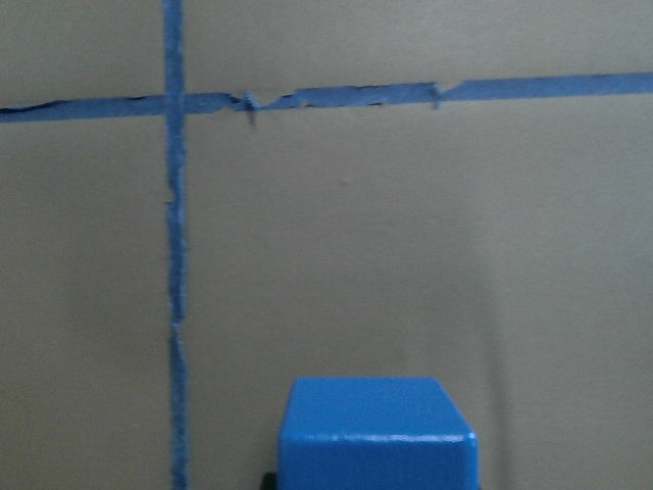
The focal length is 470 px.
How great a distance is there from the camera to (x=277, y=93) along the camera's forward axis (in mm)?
228

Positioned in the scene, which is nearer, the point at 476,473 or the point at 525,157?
the point at 476,473

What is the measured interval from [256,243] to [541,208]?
0.437 ft

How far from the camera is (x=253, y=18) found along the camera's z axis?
232 mm

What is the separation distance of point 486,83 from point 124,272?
0.193 metres

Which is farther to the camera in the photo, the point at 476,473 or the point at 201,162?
the point at 201,162

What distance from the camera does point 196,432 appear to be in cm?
21.6

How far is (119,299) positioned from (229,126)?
9.8 cm

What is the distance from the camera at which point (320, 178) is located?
224 millimetres

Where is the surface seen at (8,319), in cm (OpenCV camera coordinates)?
(-15.2, 3.6, 22.5)

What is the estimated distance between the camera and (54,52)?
0.235 m

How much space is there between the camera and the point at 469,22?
0.745 feet

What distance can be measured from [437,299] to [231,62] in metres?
0.151

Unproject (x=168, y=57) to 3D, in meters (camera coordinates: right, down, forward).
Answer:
(-0.078, -0.092, 0.232)

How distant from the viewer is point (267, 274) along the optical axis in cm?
22.1

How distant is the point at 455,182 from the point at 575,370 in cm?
10.0

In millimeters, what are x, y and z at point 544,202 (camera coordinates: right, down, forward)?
(100, -19, 218)

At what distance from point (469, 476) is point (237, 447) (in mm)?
116

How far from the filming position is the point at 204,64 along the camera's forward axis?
23.1 centimetres

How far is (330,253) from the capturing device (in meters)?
0.220

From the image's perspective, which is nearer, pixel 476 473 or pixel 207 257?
pixel 476 473
